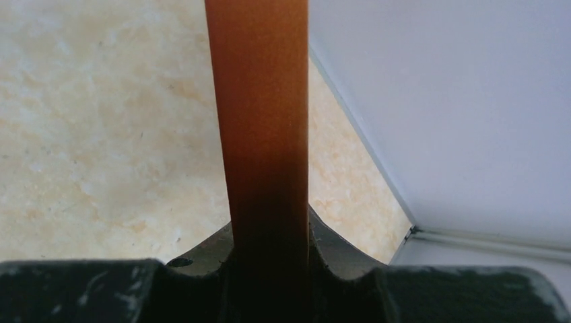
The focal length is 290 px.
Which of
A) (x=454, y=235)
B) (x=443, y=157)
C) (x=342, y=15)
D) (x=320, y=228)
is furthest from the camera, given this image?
(x=454, y=235)

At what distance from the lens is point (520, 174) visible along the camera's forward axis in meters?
0.479

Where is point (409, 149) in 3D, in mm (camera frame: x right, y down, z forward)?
(255, -29, 601)

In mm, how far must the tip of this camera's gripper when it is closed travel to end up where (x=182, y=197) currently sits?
312

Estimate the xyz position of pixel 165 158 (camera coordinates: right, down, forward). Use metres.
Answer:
(-0.169, -0.007, 0.407)

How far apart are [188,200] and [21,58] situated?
0.258 metres

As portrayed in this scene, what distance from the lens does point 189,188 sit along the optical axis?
16.82 inches

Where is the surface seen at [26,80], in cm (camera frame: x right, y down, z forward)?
(-30.4, -9.7, 33.7)

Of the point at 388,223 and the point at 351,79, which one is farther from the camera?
the point at 388,223

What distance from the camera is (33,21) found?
0.341 metres

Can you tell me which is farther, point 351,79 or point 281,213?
point 351,79

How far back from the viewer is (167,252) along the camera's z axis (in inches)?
16.04

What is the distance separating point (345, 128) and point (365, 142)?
6.4 centimetres

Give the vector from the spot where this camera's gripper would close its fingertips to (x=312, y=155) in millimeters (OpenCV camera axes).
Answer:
(54, -35, 408)

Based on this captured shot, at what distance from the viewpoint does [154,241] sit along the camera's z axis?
1.312ft

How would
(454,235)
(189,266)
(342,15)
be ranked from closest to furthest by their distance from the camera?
(189,266) < (342,15) < (454,235)

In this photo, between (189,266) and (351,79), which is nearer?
(189,266)

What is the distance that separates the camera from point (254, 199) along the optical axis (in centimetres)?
7.4

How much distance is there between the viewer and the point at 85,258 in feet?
1.169

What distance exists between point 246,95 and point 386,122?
0.576 metres

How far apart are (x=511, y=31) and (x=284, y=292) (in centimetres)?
45.5

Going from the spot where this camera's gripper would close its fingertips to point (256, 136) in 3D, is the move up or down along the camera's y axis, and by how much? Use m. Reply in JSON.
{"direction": "up", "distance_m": 0.027}

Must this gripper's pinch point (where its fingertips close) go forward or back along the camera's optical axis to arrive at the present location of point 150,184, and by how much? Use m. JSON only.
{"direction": "forward", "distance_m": 0.252}

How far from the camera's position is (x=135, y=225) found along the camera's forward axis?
389 mm

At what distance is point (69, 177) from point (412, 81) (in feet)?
1.736

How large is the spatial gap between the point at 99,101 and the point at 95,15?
0.114 m

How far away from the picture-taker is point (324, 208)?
565 millimetres
